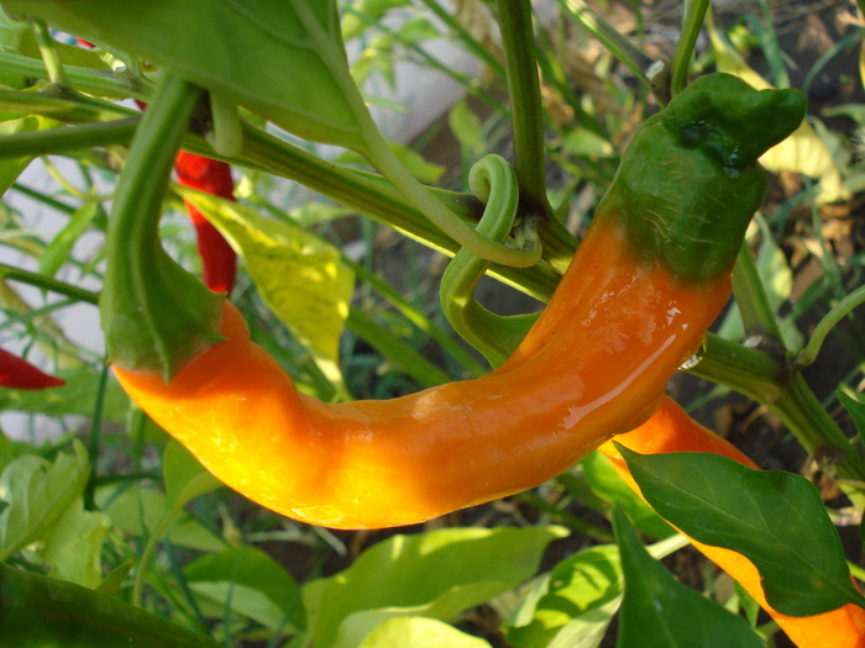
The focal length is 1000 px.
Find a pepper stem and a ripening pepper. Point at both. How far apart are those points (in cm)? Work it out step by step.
Pepper stem: at (140, 261), depth ~ 15.3 cm
Ripening pepper: at (508, 406), depth ~ 17.9 cm
Gap in the image plane ~ 6.3 cm
Depth gap = 17.9 - 15.3 = 2.6 cm
Total distance = sqrt(gap in the image plane**2 + depth gap**2) = sqrt(6.3**2 + 2.6**2) = 6.8 cm
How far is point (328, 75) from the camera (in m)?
0.156
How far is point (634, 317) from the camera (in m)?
0.179
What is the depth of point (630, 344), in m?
0.179
